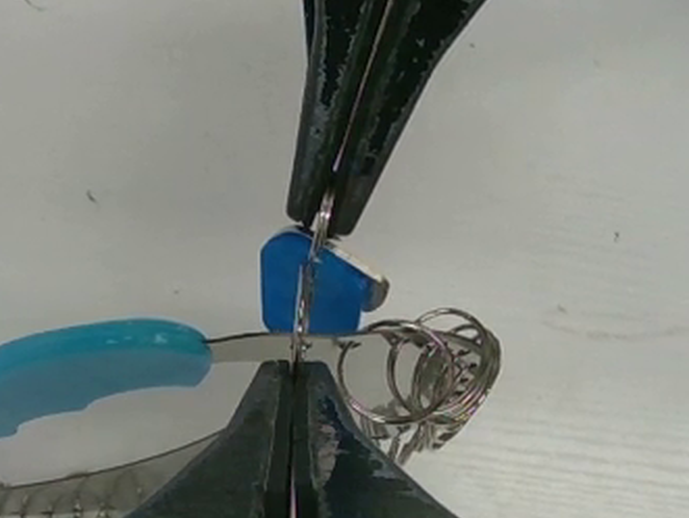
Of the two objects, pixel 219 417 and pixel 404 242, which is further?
pixel 404 242

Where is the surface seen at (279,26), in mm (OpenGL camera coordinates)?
(-29, 102, -358)

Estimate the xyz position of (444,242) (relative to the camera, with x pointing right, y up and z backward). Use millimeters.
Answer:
(38, 6, -313)

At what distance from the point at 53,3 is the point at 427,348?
279 millimetres

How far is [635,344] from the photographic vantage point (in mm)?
298

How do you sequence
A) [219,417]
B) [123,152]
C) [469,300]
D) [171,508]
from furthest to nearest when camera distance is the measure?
[123,152] → [469,300] → [219,417] → [171,508]

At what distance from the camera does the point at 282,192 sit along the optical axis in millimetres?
321

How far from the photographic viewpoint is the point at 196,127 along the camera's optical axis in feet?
1.093

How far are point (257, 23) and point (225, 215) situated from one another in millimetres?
97

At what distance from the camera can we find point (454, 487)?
0.272m

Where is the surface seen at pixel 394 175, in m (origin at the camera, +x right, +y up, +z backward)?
(0.020, 0.033, -0.326)

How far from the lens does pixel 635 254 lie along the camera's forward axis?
12.39 inches

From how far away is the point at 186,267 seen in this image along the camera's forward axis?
30.5 centimetres

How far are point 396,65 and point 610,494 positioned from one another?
0.674 feet

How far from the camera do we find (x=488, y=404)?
28.5cm

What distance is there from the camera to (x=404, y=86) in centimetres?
12.0

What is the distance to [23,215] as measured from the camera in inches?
12.29

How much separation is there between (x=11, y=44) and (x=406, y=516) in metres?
0.332

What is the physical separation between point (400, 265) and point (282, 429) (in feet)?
0.668

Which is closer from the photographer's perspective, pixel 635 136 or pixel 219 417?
pixel 219 417

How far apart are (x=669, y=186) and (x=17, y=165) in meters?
0.261

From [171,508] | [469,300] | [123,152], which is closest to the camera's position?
[171,508]

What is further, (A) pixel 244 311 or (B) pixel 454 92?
(B) pixel 454 92
